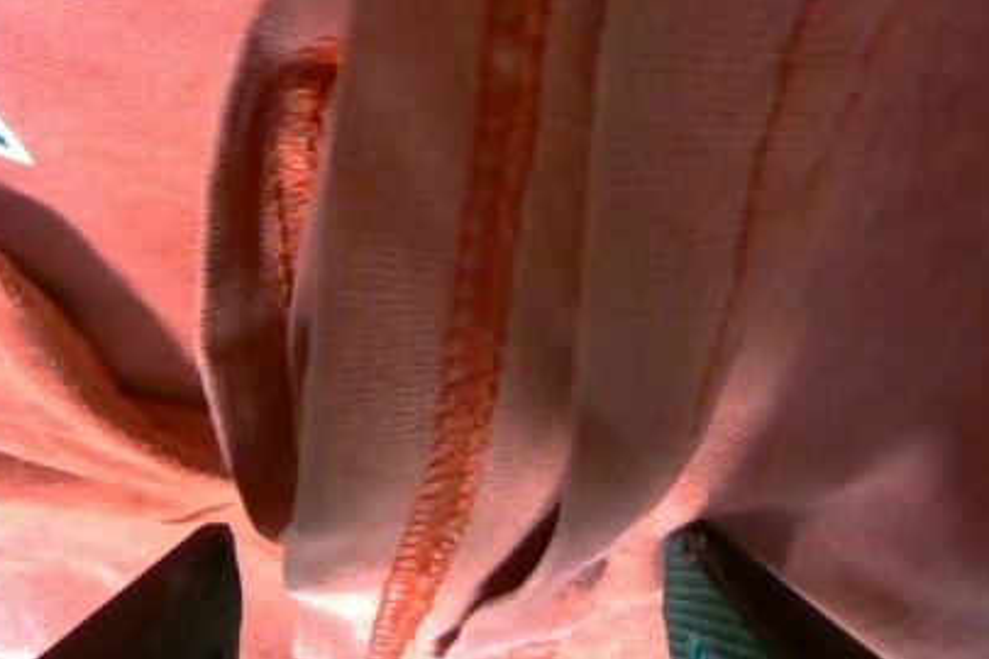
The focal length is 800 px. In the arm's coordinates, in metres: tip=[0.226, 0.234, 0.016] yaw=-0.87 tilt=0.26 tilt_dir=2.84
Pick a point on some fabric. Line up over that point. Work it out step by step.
Fabric: at (755, 262)
Going straight down, the gripper lands at: (447, 577)
Gap right in the picture: about 0.028 m
Gap up in the picture: about 0.041 m
Picture right, in the arm's axes = (cos(yaw), sin(yaw)) = (cos(-0.87), sin(-0.87)) = (0.645, -0.764)
Picture up, in the arm's axes = (-sin(yaw), cos(yaw)) = (0.764, 0.645)
Move = gap right * picture right + gap up * picture up = 0.028 * (0.645, -0.764) + 0.041 * (0.764, 0.645) = (0.049, 0.005) m
Target = tip + move = (0.226, 0.234) + (0.049, 0.005) = (0.275, 0.239) m
Length of the move = sqrt(0.049^2 + 0.005^2) = 0.049 m
Lined up to begin with (within 0.02 m)? 0.049 >= 0.02, so no
